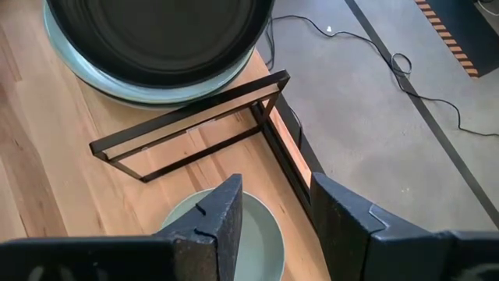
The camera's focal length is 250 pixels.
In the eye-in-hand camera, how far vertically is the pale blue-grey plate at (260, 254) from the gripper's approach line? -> down by 24.2 cm
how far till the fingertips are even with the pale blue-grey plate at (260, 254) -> ~20.4 cm
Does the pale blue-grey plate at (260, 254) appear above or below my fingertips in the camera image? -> below
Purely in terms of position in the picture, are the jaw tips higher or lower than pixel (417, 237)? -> higher
